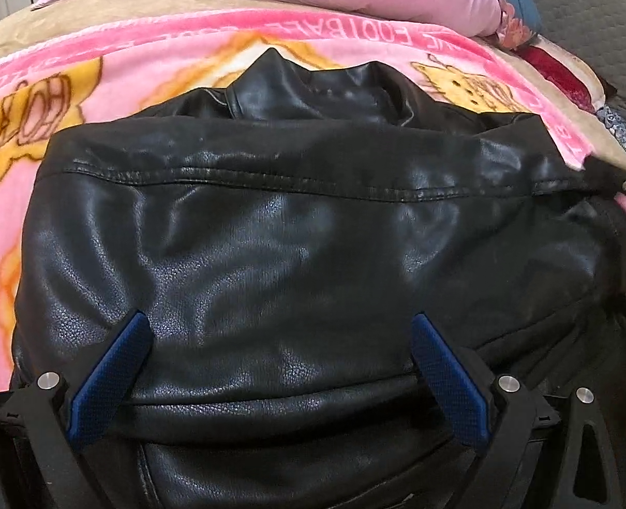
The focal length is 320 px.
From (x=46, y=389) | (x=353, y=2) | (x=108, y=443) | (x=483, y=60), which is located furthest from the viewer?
(x=353, y=2)

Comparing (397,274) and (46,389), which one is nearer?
(46,389)

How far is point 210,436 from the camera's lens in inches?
3.44

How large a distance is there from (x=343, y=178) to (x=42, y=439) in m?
0.160

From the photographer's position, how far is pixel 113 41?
0.304 meters

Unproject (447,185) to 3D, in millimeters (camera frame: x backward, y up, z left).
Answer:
(-175, 39, -81)

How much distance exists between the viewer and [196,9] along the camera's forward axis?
474 mm

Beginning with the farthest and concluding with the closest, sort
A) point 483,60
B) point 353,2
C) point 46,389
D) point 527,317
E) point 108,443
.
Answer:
1. point 353,2
2. point 483,60
3. point 527,317
4. point 108,443
5. point 46,389

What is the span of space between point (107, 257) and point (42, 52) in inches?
19.27

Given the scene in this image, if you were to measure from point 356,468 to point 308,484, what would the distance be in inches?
0.73

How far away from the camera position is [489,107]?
351 millimetres

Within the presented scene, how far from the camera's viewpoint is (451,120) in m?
0.263

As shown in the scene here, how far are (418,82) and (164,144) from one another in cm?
33.3

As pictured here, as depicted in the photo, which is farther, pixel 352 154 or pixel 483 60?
pixel 483 60

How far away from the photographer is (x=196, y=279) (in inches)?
4.55

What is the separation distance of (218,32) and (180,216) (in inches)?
13.22

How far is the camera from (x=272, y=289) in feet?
0.392

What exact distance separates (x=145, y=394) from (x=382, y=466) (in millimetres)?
87

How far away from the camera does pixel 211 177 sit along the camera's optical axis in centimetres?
14.0

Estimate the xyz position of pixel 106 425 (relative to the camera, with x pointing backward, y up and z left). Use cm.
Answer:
(-6.5, -4.9, 5.5)

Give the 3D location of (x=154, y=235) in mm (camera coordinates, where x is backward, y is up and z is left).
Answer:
(-122, 7, 66)

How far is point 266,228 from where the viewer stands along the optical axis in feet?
0.441

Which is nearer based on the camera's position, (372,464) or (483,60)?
(372,464)
